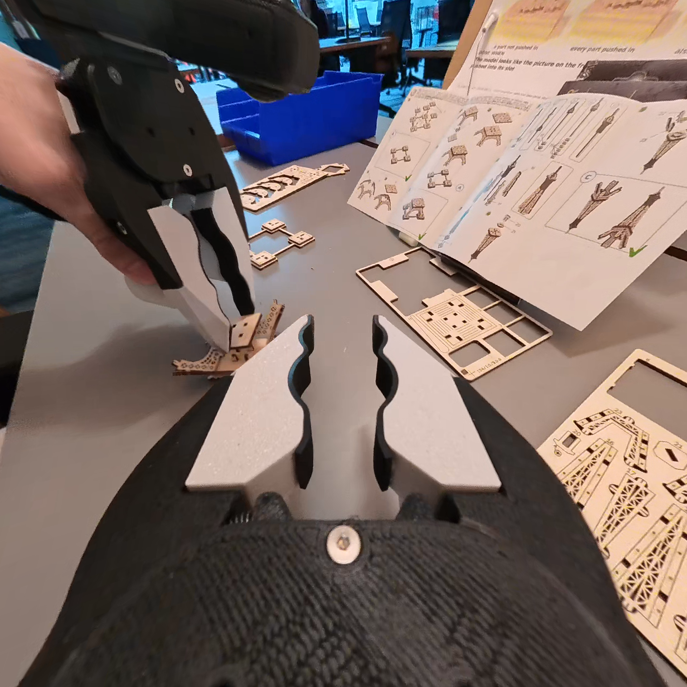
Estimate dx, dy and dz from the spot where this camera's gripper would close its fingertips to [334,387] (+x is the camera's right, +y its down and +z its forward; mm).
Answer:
(-7, 47, 63)

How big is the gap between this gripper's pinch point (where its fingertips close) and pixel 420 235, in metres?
0.225

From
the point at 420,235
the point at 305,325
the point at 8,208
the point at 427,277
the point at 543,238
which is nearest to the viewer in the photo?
the point at 305,325

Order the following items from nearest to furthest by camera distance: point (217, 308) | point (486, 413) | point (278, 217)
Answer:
point (486, 413) → point (217, 308) → point (278, 217)

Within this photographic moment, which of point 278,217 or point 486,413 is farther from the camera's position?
point 278,217

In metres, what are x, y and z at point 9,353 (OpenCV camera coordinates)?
(-0.360, 0.011, 0.311)

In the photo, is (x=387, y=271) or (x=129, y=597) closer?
(x=129, y=597)

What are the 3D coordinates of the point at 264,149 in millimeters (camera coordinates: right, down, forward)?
(-147, -362, 538)

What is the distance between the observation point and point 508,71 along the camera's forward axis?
31.1 centimetres

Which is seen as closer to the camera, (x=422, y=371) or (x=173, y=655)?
(x=173, y=655)

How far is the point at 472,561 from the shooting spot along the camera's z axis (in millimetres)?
47

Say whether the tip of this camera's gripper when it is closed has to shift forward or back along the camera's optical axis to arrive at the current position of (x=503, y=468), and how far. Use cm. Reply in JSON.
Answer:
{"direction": "back", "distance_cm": 8.7}

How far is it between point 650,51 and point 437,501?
397mm

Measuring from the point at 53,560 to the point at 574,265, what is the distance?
1.250ft

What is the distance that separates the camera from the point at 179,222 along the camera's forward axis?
0.527 ft

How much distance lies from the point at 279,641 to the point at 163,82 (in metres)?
0.220

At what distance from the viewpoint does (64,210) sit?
5.74 inches

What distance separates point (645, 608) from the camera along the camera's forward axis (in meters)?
0.125

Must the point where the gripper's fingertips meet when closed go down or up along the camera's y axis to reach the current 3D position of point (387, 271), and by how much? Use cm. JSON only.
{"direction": "up", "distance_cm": 6.3}

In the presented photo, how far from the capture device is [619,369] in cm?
20.5

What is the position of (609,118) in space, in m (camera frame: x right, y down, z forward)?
(0.211, -0.179, 0.229)

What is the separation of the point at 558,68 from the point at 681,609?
1.364ft

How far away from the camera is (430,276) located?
0.976ft

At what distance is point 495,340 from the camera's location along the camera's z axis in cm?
23.4

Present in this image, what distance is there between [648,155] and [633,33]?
13.4 cm

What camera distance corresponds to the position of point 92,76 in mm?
116

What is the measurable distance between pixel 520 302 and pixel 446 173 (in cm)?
17.1
